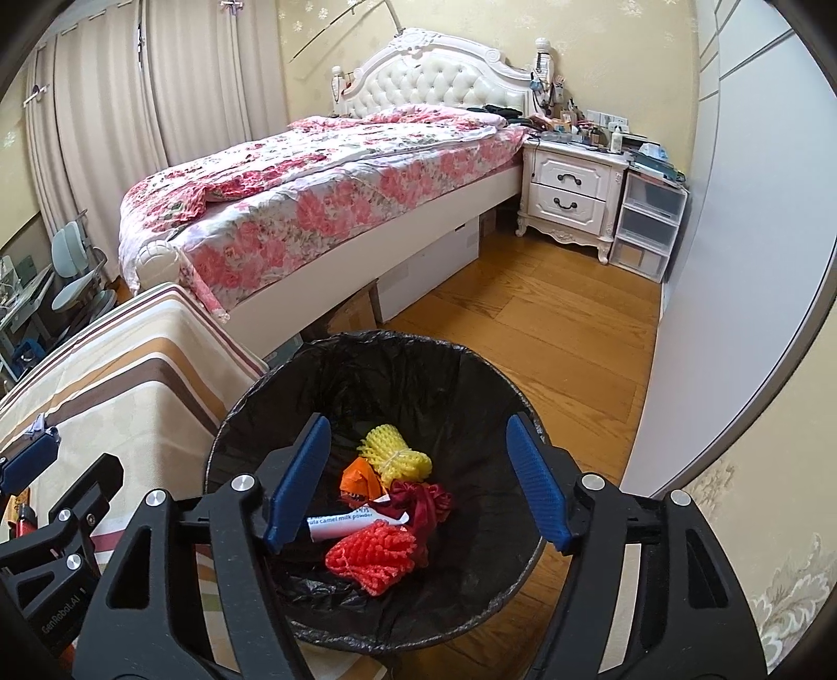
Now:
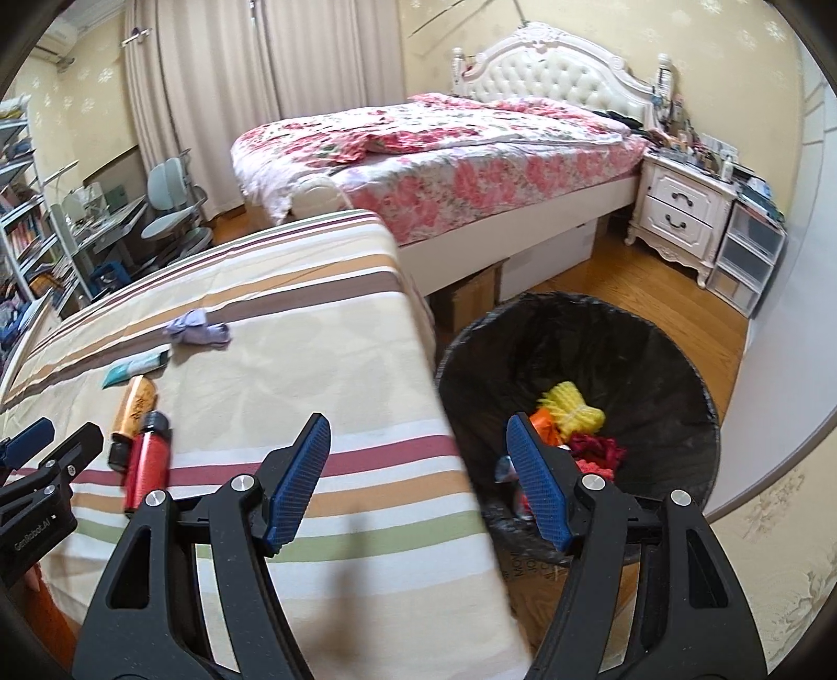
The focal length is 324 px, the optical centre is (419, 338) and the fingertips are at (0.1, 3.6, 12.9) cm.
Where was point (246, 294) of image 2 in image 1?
[73, 393]
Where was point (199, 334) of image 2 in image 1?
[41, 437]
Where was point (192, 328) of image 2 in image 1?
[37, 433]
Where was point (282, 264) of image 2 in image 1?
[99, 357]
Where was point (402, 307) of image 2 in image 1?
[152, 398]
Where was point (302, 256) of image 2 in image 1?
[111, 347]
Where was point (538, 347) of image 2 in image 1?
[339, 394]
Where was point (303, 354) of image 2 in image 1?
[90, 452]
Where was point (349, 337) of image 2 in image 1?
[114, 433]
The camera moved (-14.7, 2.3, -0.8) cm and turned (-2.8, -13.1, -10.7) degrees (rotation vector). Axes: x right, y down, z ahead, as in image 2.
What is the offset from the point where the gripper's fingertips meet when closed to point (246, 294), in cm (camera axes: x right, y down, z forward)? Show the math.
Same point in image 1: (73, 393)
Lens distortion: too large to triangulate
Estimated depth ≈ 25.4 cm
Right of the camera ≈ -15.2 cm
Down from the camera ≈ -3.8 cm
From the fingertips = (right, down, depth) − fingertips = (-15.2, -3.8, 25.4) − (0.1, 3.6, 12.9) = (-15.3, -7.4, 12.5) cm
If I closed now, would that point be between the fingertips? no
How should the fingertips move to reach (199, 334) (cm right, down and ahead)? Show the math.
Same point in image 1: (41, 437)
Lens distortion: too large to triangulate
Estimated depth ≈ 20.2 cm
Right of the camera ≈ -16.6 cm
Down from the camera ≈ -0.3 cm
From the fingertips = (right, down, depth) − fingertips = (-16.6, -0.3, 20.2) − (0.1, 3.6, 12.9) = (-16.7, -3.9, 7.3) cm
If I closed now, would that point be between the fingertips? no
